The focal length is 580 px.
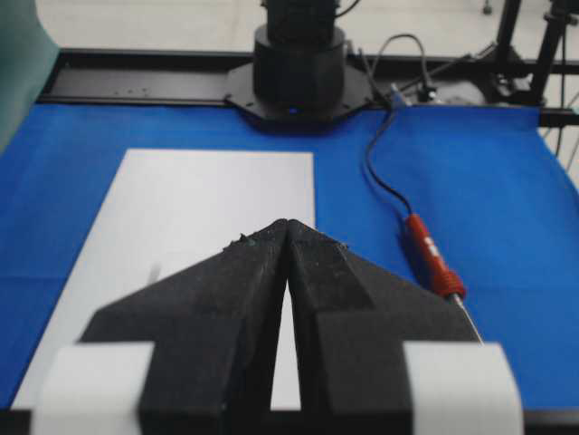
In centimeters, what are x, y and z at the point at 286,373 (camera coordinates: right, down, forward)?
(0.5, 12.0, 43.0)

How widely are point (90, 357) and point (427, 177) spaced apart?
620mm

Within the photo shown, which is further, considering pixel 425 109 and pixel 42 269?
pixel 425 109

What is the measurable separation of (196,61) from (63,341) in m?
0.553

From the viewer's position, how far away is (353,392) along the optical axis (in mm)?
65

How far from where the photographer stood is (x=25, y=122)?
751 millimetres

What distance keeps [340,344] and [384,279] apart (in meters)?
0.028

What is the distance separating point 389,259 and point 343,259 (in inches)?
17.05

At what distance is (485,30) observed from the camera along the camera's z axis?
6.635 feet

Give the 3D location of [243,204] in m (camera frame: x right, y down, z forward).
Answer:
(-0.037, -0.010, 0.598)

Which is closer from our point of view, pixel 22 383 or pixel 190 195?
pixel 22 383

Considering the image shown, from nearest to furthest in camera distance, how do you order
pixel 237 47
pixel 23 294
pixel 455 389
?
pixel 455 389 < pixel 23 294 < pixel 237 47

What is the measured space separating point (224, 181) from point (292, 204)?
84 mm

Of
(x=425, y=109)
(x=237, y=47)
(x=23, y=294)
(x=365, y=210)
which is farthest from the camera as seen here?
(x=237, y=47)

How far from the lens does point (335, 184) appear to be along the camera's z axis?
0.638 meters

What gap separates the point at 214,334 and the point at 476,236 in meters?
0.537

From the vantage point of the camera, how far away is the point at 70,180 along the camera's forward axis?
0.637m

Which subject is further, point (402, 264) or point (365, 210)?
point (365, 210)

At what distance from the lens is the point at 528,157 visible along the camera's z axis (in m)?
0.699

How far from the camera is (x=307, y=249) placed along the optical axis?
0.125 meters

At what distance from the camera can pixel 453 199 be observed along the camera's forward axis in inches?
24.39

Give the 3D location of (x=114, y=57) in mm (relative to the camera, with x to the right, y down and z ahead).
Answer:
(-255, -241, 887)

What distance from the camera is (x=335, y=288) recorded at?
0.307ft
